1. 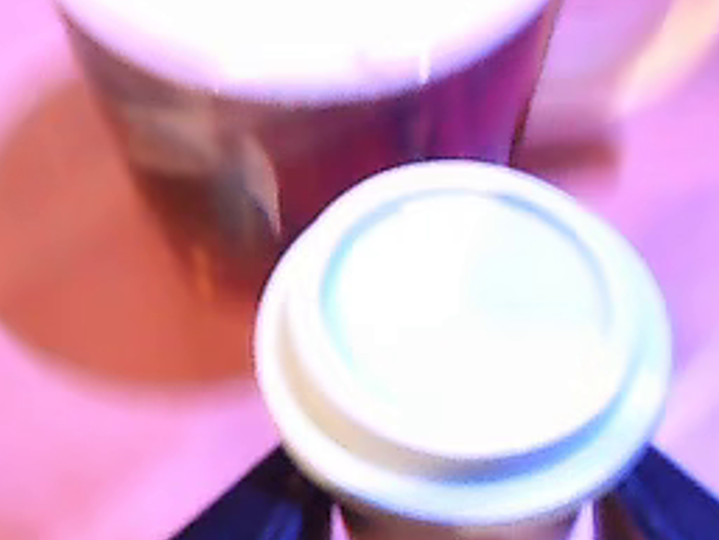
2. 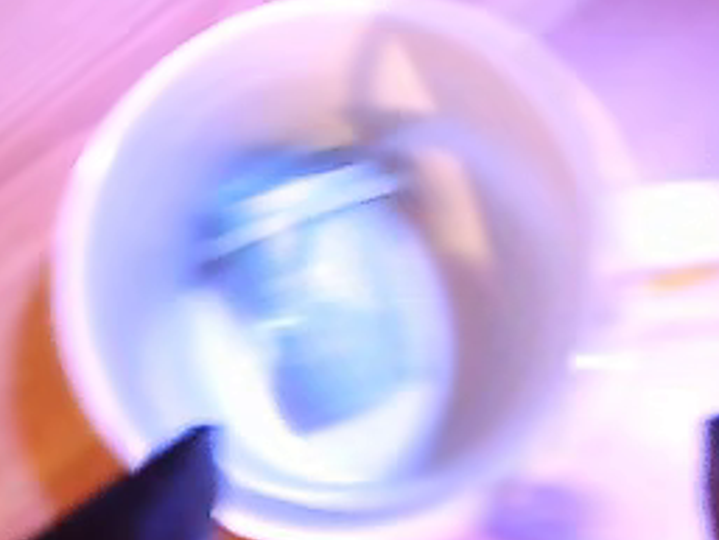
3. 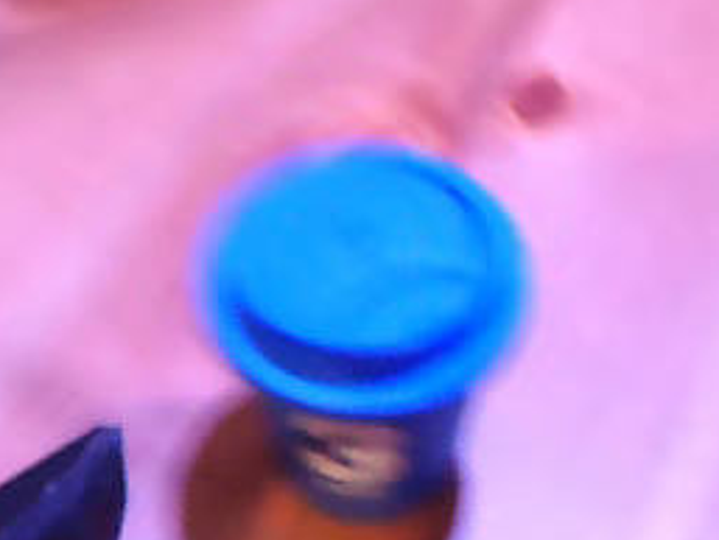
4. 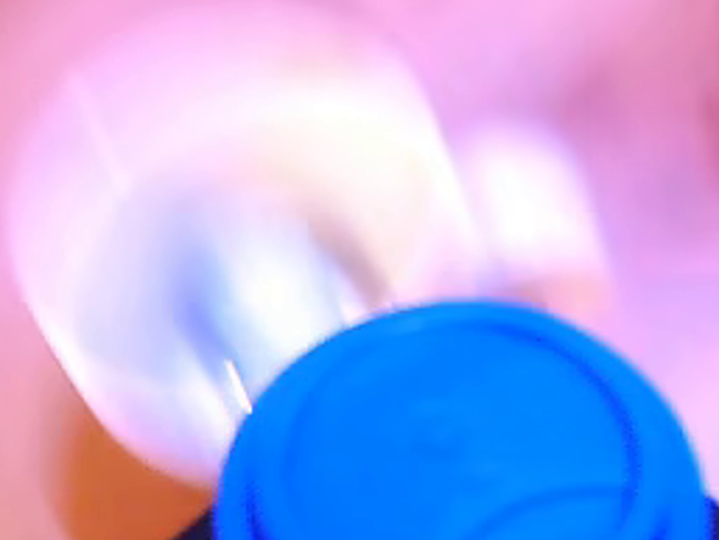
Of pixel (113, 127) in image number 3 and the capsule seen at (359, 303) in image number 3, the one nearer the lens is the capsule seen at (359, 303) in image number 3.
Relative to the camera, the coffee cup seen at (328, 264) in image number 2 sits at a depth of 230mm.
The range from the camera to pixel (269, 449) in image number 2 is 249mm.
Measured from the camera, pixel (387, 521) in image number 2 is 178mm away.
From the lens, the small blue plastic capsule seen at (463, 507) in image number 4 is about 81mm away.
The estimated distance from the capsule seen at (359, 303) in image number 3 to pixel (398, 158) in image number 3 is 22mm.
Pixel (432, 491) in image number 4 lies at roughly 82mm from the camera.
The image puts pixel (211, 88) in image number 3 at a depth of 214mm.
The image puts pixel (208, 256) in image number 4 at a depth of 279mm.
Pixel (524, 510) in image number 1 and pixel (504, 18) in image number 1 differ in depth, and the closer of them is pixel (524, 510) in image number 1.
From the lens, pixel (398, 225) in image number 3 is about 140mm away.
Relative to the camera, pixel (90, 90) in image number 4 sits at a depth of 361mm.
